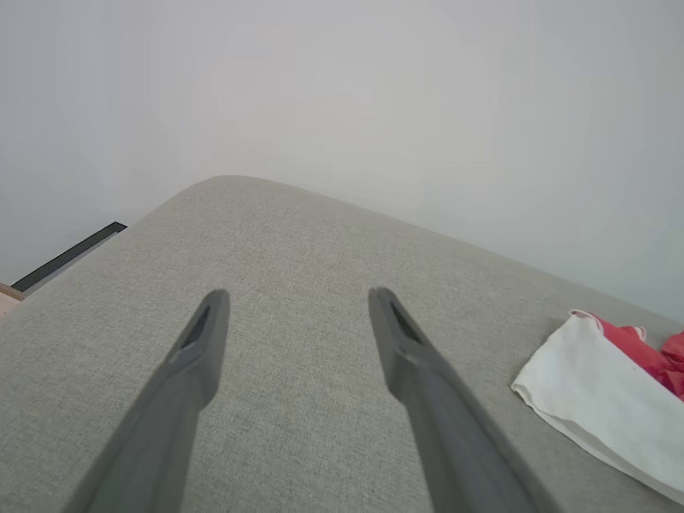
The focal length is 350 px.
What's nearer the camera in this picture, the point at (x=587, y=213) or the point at (x=350, y=422)? point at (x=350, y=422)
From where this photo was taken, how far away is the point at (x=633, y=259)? Answer in centimetres. Round it. Number only. 63
From where this photo was taken, how far away is the point at (x=206, y=341)? Answer in centimetres. Round it. Number only. 8
